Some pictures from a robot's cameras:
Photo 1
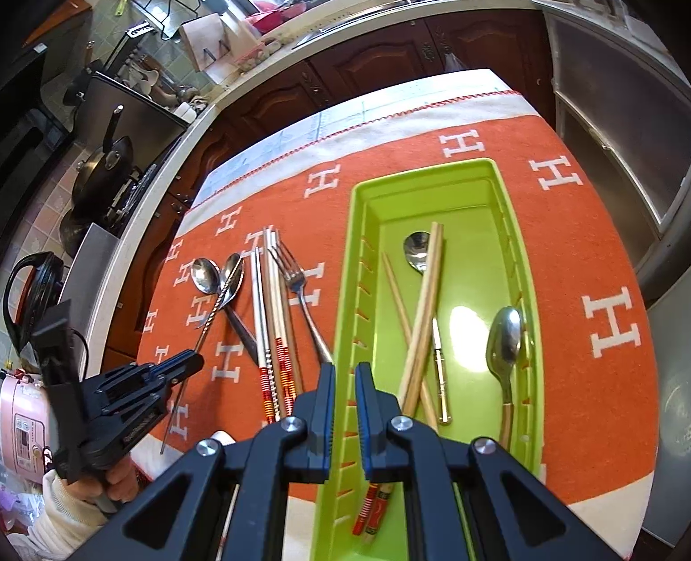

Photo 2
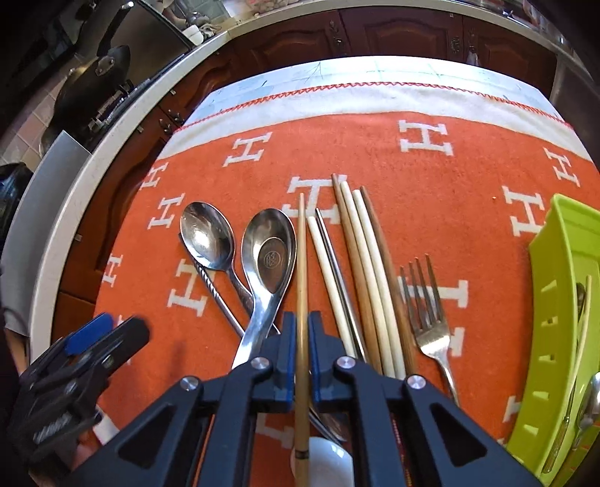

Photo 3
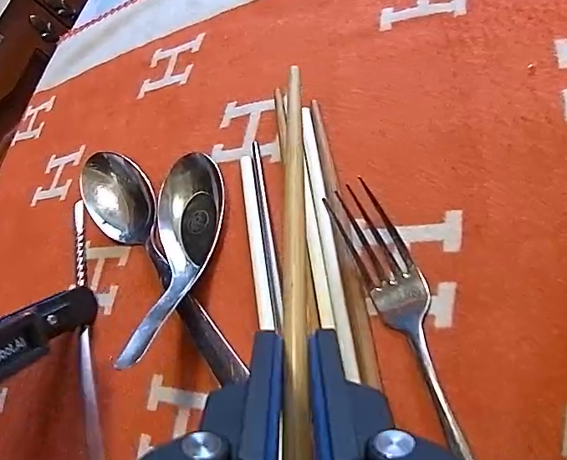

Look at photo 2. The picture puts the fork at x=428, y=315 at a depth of 11.1 cm.
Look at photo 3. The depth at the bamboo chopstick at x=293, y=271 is 13.3 cm.
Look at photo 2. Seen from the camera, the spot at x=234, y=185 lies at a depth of 20.0 cm.
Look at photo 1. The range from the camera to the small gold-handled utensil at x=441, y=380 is 15.7 cm.
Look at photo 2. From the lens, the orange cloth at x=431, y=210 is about 13.3 cm away.
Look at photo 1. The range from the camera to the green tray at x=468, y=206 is 21.1 cm.
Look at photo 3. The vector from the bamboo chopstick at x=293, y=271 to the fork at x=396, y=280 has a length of 6.4 cm.
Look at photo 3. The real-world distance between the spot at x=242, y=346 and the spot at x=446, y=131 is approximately 12.2 cm.
